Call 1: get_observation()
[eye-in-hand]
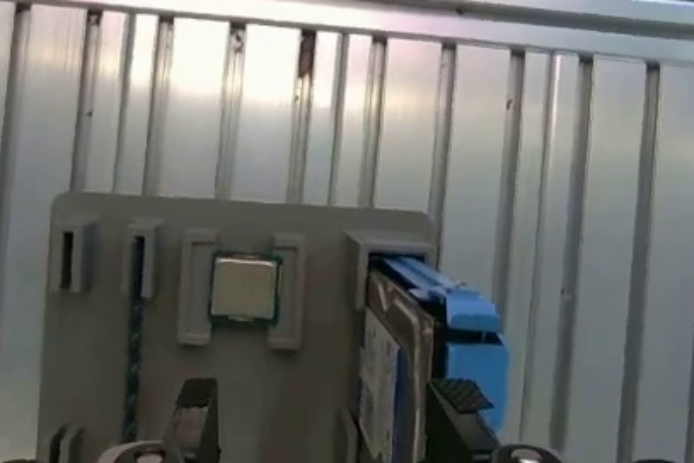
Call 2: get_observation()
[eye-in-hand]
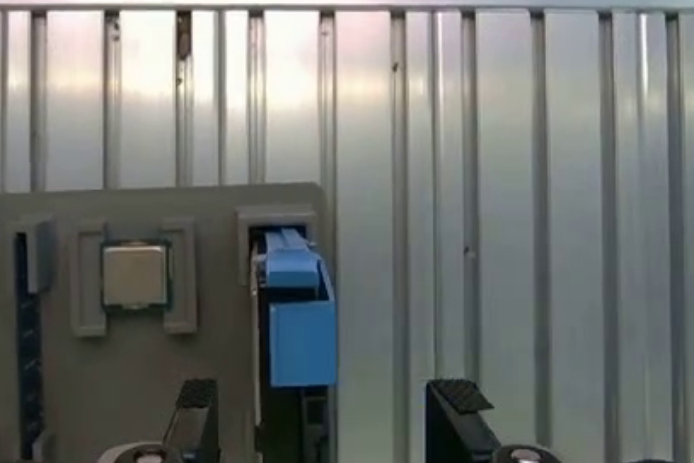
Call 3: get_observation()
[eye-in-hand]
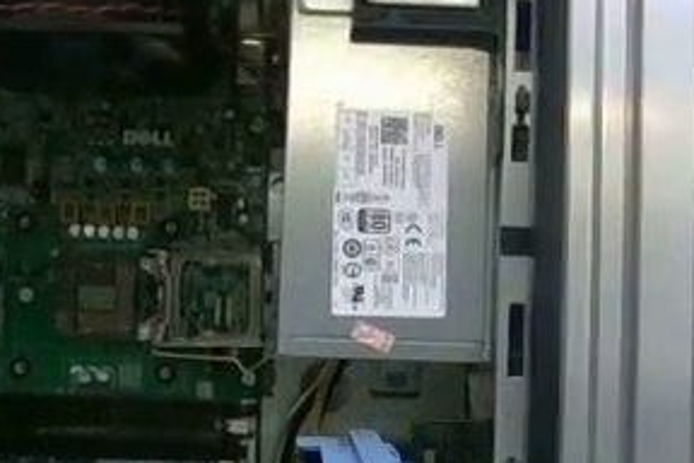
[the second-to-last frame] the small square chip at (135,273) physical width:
3.3 cm
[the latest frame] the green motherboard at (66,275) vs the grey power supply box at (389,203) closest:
the grey power supply box
